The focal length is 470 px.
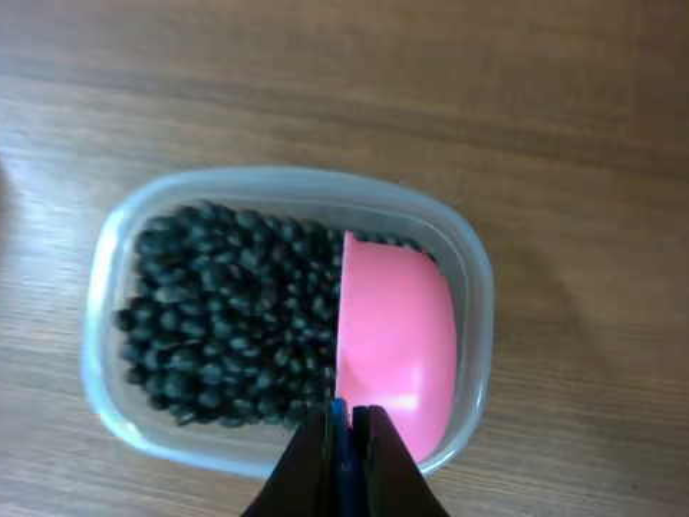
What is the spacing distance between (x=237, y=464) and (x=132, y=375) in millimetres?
56

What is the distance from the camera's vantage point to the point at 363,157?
26.1cm

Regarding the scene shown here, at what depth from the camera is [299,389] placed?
201 millimetres

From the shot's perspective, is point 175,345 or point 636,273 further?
point 636,273

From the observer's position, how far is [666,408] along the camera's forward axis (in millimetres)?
248

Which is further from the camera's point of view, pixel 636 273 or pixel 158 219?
pixel 636 273

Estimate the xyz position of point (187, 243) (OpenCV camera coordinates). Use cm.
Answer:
(-6.5, -0.6, 19.4)

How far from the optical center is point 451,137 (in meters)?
0.260

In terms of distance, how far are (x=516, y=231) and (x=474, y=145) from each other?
0.053 meters

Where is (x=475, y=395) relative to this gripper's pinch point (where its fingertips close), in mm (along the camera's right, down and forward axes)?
(51, 20, 89)

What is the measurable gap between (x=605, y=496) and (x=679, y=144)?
0.198m

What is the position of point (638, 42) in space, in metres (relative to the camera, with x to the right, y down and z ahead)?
(0.168, -0.124, 0.262)

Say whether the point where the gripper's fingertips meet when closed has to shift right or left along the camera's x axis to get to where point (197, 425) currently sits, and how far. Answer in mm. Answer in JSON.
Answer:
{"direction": "left", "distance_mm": 61}

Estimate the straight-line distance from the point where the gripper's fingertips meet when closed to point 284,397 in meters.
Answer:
0.112

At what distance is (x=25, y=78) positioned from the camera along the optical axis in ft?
0.880

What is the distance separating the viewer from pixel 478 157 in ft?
0.851

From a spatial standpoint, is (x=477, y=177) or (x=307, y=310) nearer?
(x=307, y=310)

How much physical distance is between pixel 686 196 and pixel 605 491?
6.61 inches

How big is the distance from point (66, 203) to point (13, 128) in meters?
0.055

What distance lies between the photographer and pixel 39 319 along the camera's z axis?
0.848 feet

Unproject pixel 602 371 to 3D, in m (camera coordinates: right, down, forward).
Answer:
(0.140, 0.061, 0.250)

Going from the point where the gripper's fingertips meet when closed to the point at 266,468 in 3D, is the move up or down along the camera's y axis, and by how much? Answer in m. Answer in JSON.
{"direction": "down", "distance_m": 0.047}

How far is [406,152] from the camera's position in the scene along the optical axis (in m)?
0.260

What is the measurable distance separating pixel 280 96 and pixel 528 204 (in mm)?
152

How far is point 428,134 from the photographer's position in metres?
0.261
